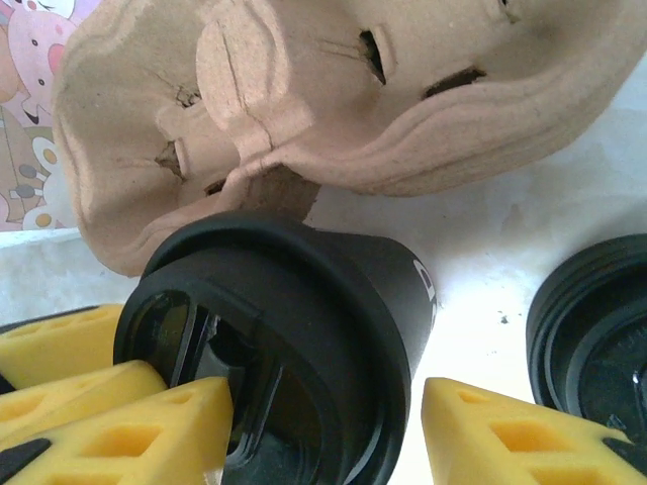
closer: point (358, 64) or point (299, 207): Point (358, 64).
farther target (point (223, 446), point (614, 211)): Point (614, 211).
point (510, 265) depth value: 0.18 m.
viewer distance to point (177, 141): 0.19 m.
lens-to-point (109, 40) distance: 0.16 m.
